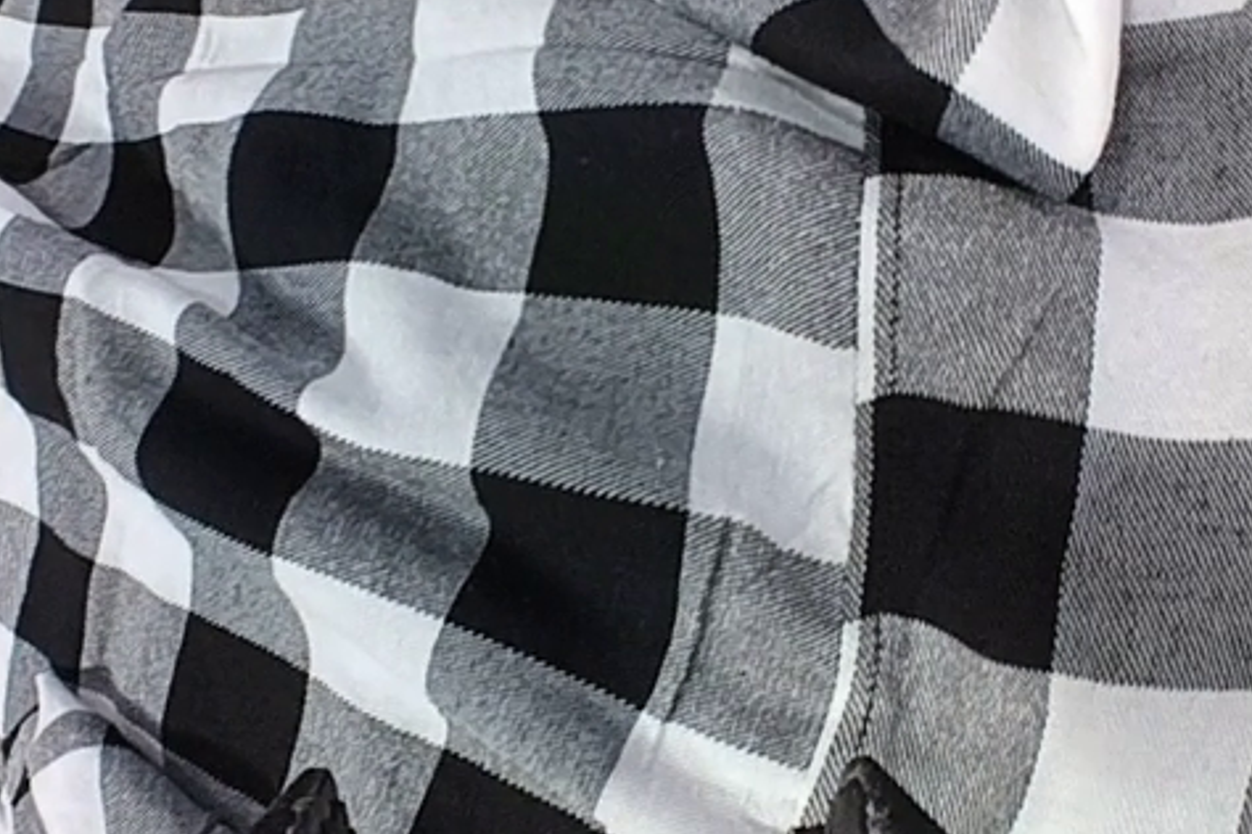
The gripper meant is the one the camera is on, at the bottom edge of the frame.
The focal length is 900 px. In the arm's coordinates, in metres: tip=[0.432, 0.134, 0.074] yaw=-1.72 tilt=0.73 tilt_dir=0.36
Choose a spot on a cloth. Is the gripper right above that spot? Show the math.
Cloth: pixel (661, 286)
Where the gripper would land: (725, 702)
Offset right in the image ~ -0.009 m
Offset up in the image ~ 0.076 m
Image right, in the arm's axes = (cos(yaw), sin(yaw)) = (cos(-1.72), sin(-1.72)) = (-0.149, -0.989)
Image up, in the arm's axes = (-sin(yaw), cos(yaw)) = (0.989, -0.149)
Move = offset right * image right + offset up * image up = -0.009 * (-0.149, -0.989) + 0.076 * (0.989, -0.149) = (0.077, -0.002) m
Goal = tip + move = (0.432, 0.134) + (0.077, -0.002) = (0.509, 0.132) m
Distance to move = sqrt(0.077**2 + (-0.002)**2) = 0.077 m
Lined up (within 0.02 m)? 0.077 >= 0.02, so no
